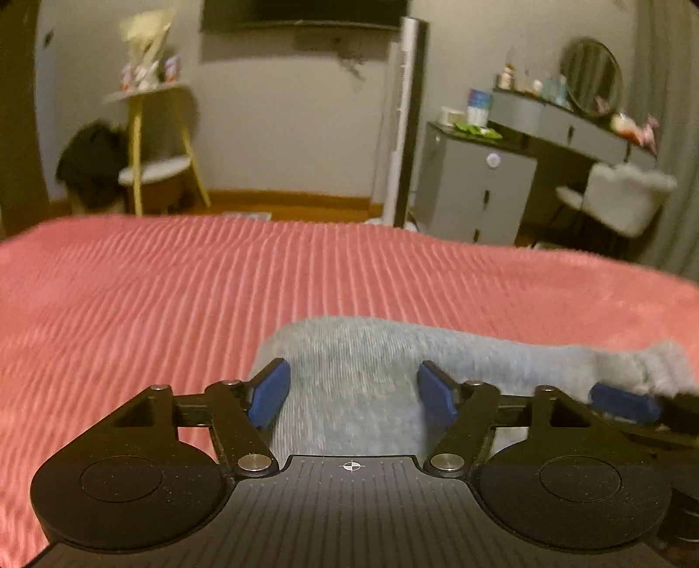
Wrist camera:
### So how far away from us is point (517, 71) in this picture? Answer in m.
1.15 meters.

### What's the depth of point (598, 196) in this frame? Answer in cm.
Around 98 centimeters.

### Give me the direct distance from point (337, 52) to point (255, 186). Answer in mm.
The distance is about 807 millimeters.

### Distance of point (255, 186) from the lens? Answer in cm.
163 centimeters, roughly.

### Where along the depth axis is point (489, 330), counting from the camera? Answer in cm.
Close to 26 centimeters.

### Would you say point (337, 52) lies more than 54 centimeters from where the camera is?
Yes

